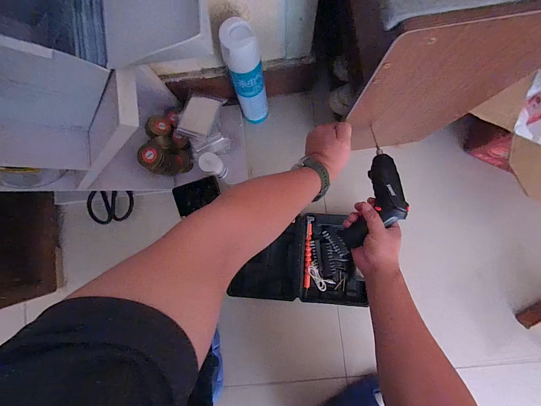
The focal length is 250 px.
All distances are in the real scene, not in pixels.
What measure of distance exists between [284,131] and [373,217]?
353 millimetres

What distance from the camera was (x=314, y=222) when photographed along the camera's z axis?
0.625m

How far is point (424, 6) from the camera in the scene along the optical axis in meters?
0.234

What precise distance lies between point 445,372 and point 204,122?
62.9 cm

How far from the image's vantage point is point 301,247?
62.3cm

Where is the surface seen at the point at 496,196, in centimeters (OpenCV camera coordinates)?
(56.6, -1.7, 63.7)

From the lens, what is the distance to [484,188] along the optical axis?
0.650 metres

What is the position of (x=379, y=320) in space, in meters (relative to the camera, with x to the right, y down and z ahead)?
(0.167, 0.181, 0.391)

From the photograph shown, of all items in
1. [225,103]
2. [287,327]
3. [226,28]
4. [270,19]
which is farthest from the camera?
[287,327]

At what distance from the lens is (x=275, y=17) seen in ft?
1.464

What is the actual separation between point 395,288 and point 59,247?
782mm

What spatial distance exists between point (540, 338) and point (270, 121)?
88.6 cm

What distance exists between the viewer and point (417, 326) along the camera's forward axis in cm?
37.1

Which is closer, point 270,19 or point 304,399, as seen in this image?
point 270,19

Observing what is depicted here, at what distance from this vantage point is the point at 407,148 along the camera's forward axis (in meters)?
0.715

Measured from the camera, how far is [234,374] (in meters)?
0.623

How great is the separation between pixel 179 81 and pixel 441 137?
66.5 cm

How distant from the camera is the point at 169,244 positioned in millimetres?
244

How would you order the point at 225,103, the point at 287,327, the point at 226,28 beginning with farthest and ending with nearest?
the point at 287,327
the point at 225,103
the point at 226,28

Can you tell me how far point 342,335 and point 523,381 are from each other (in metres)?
0.538

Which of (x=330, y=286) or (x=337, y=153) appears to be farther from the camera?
(x=330, y=286)

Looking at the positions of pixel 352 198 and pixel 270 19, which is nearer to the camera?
pixel 270 19

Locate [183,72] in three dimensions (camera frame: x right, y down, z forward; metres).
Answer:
(-0.190, -0.286, 0.558)
